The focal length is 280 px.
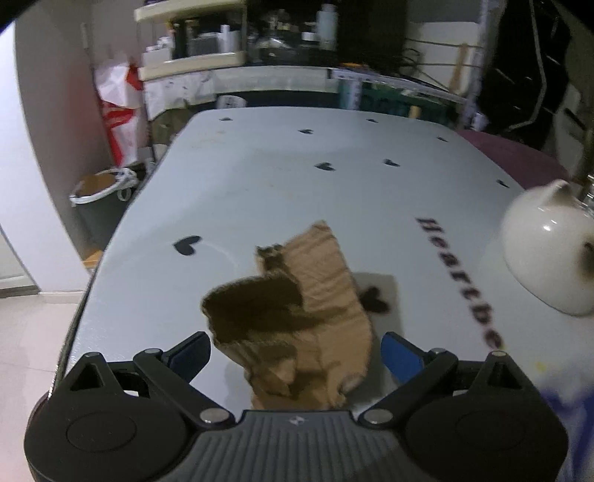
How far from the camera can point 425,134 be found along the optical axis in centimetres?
54.2

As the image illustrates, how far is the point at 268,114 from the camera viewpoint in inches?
21.61

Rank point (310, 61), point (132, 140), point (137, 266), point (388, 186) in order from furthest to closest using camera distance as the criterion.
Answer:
point (132, 140), point (310, 61), point (388, 186), point (137, 266)

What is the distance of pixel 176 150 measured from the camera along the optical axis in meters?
0.402

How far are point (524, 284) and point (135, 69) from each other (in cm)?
107.5

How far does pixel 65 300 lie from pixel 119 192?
2.255ft

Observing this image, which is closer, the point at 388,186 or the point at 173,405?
the point at 173,405

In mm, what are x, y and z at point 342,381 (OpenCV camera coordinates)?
(25, 58, 137)

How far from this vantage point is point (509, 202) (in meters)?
0.357

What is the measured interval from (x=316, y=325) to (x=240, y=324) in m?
0.046

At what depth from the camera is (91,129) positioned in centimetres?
83.6

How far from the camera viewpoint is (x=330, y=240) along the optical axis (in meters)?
0.176

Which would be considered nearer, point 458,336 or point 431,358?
point 431,358

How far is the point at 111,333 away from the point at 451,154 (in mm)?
620

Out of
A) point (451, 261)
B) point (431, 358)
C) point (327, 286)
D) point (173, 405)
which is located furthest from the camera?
point (451, 261)

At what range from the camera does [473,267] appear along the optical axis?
241 mm

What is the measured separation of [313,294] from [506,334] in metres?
0.176

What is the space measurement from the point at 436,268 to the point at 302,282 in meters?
0.141

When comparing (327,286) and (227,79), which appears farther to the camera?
(227,79)

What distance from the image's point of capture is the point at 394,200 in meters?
0.315

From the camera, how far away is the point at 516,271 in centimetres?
23.0

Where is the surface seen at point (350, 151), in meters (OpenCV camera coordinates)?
(0.087, -0.194, 0.413)

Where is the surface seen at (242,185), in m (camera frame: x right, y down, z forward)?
(-0.065, -0.104, 0.319)
